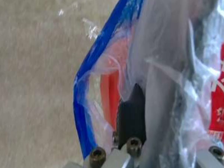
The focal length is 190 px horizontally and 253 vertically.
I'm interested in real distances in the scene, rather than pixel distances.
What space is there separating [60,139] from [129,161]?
42.2 centimetres

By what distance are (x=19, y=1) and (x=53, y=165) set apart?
312 millimetres

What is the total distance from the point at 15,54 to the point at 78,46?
0.15 meters

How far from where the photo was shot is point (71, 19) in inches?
19.67

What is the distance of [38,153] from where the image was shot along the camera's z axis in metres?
0.46

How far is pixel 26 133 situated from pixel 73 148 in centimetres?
11.5

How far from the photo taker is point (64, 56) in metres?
0.49

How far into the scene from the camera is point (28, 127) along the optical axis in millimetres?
455

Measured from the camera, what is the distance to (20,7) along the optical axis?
0.47m

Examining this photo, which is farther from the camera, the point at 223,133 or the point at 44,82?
the point at 44,82

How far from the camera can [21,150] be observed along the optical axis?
1.468 feet

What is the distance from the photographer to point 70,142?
1.585 feet

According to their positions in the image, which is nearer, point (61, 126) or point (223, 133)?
point (223, 133)

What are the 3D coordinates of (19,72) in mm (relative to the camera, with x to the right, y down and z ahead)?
(-221, -20, 456)

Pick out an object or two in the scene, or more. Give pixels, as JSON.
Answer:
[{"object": "crinkly clear plastic bag", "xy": [171, 75]}]

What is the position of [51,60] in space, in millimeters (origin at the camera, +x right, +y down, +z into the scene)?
(-153, -44, 480)

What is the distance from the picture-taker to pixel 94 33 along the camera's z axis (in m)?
0.52
